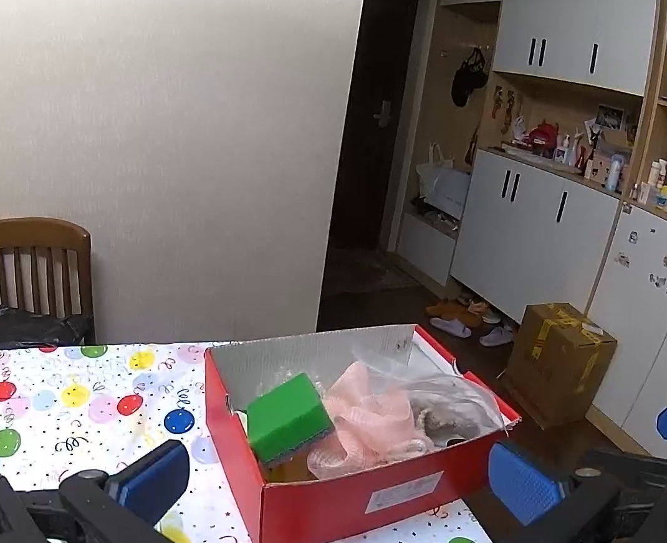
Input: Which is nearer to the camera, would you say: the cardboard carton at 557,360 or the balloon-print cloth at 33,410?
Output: The balloon-print cloth is nearer.
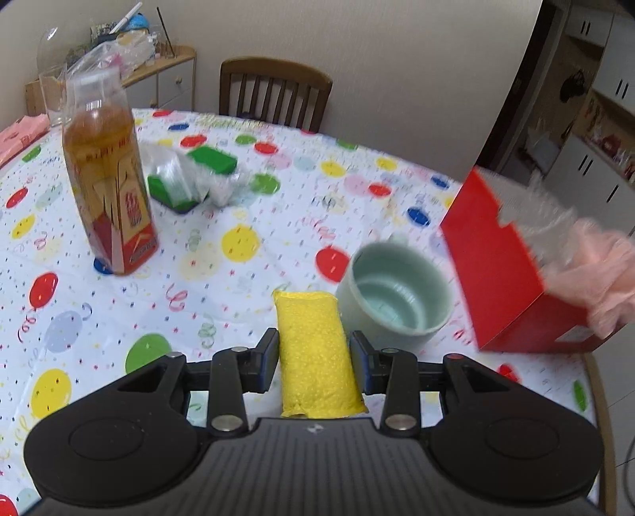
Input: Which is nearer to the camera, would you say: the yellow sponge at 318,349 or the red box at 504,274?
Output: The yellow sponge is nearer.
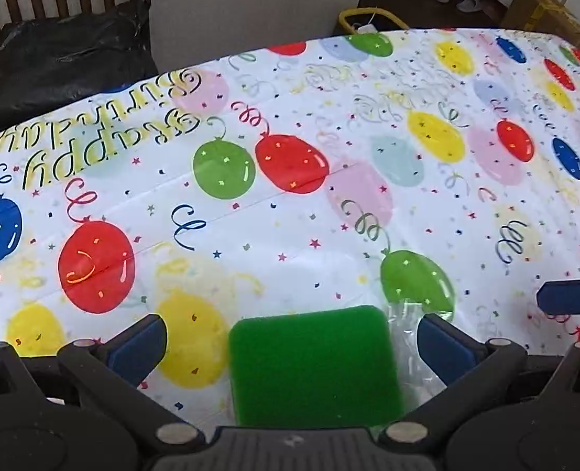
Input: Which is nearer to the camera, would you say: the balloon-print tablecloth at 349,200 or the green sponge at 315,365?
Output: The green sponge is nearer.
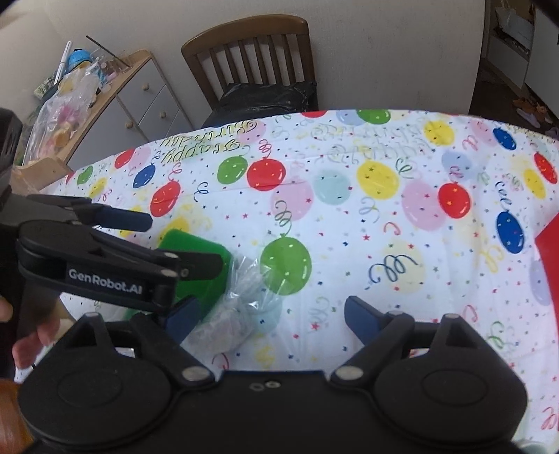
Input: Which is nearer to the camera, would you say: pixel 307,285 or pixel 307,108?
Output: Pixel 307,285 is nearer.
